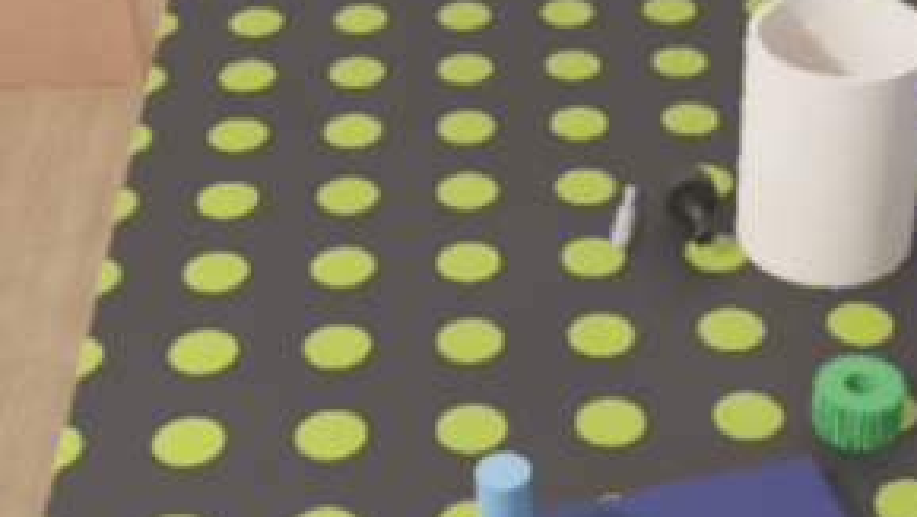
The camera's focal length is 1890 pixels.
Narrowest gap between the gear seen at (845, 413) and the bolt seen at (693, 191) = 9.5 cm
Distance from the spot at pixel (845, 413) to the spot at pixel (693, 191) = 14.9 cm
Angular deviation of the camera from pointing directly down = 53°
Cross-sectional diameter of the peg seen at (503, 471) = 1.7 cm
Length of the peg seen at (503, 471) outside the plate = 4.1 cm
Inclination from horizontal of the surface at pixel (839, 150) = 90°
